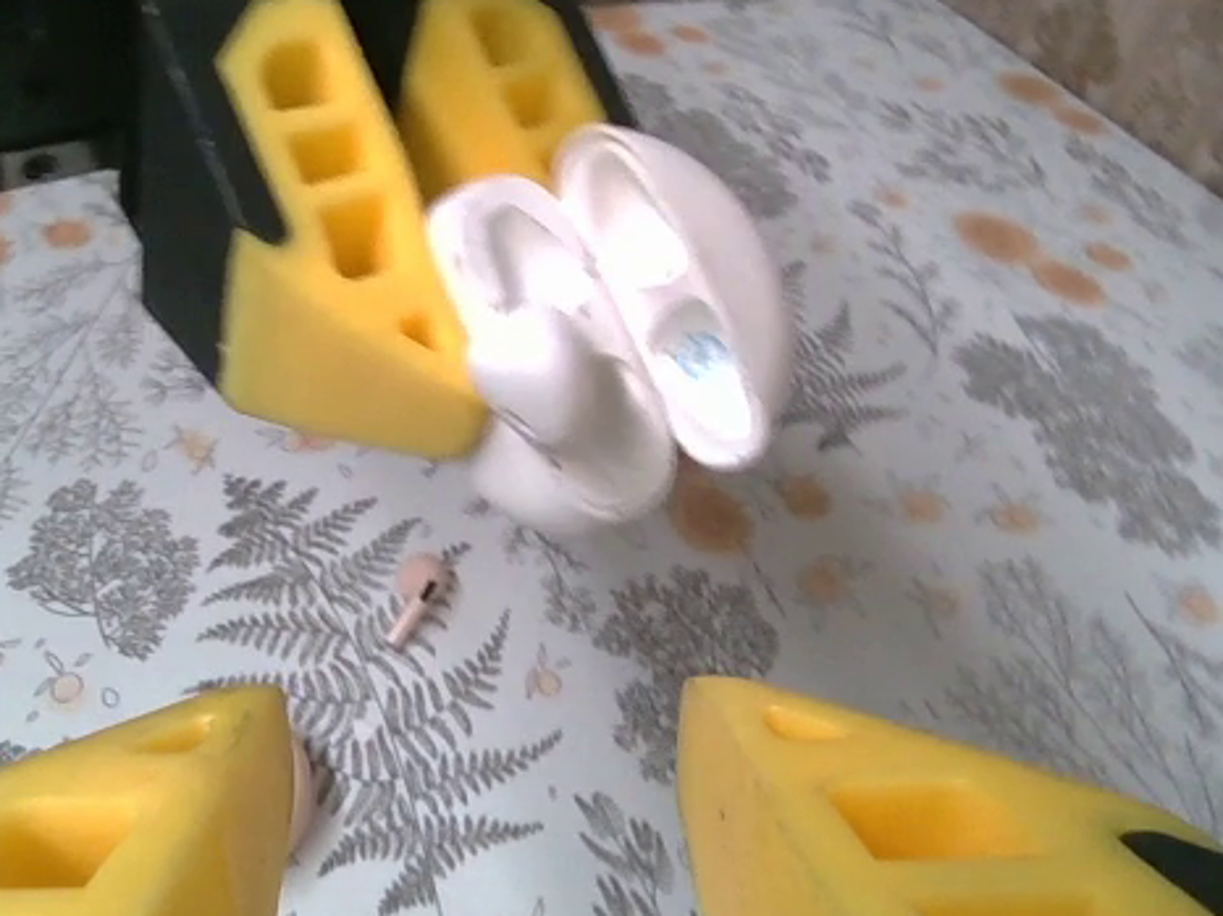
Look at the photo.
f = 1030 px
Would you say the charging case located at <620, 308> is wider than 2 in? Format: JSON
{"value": false}

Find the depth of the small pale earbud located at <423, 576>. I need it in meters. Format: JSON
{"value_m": 0.331}

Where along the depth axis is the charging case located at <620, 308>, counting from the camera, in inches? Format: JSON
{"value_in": 5.3}

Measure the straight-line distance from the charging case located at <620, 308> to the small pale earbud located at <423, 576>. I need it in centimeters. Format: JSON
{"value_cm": 21.4}

